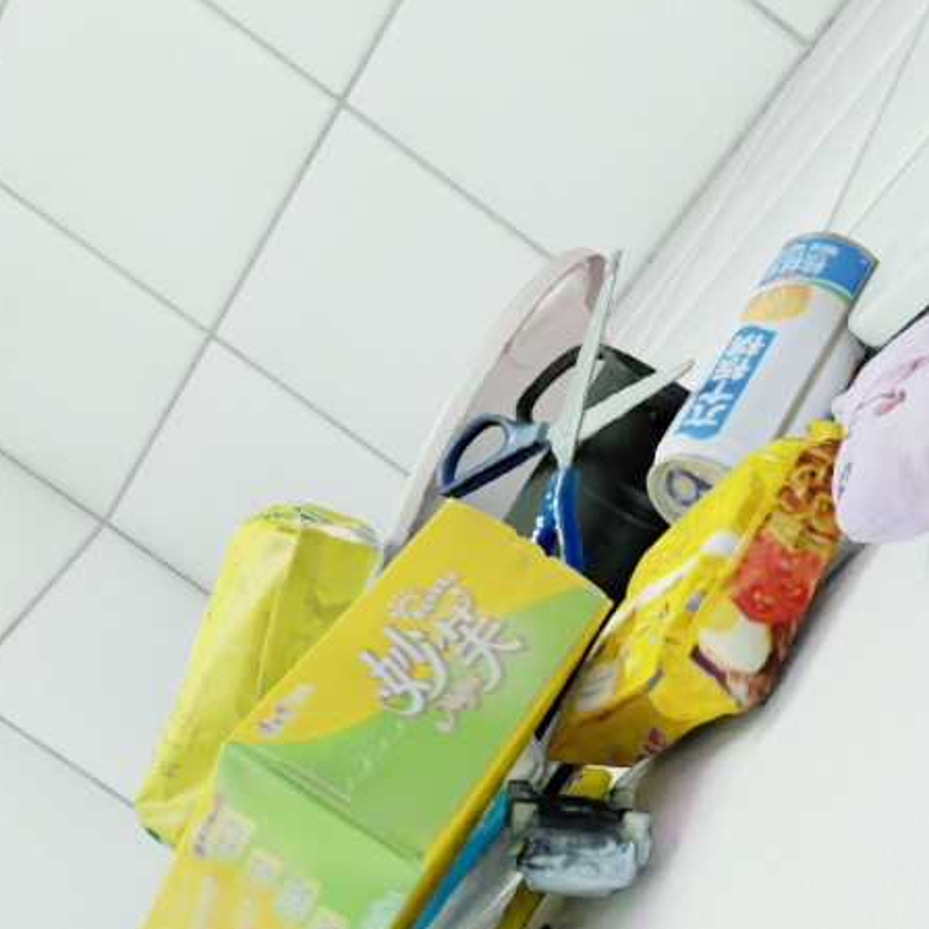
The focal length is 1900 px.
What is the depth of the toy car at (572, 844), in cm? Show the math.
Endpoints: (513, 842), (652, 842)
Real size ≈ 4.3 cm
Size in pixels = 652 − 513 = 139 px
Distance from the camera = focal length × real size / size in pixels = 1900 × 4.3 / 139 = 58.8 cm
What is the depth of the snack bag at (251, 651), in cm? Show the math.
Endpoints: (363, 523), (141, 825)
Real size ≈ 17.2 cm
Size in pixels = √((363 − 141)² + (825 − 523)²) = 375 px
Distance from the camera = focal length × real size / size in pixels = 1900 × 17.2 / 375 = 87.1 cm
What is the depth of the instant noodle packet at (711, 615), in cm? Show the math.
Endpoints: (818, 423), (621, 768)
Real size ≈ 13.1 cm
Size in pixels = √((818 − 621)² + (768 − 423)²) = 397 px
Distance from the camera = focal length × real size / size in pixels = 1900 × 13.1 / 397 = 62.7 cm
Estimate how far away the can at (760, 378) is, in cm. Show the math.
Endpoints: (849, 239), (671, 524)
Real size ≈ 13.5 cm
Size in pixels = √((849 − 671)² + (524 − 239)²) = 336 px
Distance from the camera = focal length × real size / size in pixels = 1900 × 13.5 / 336 = 76.3 cm
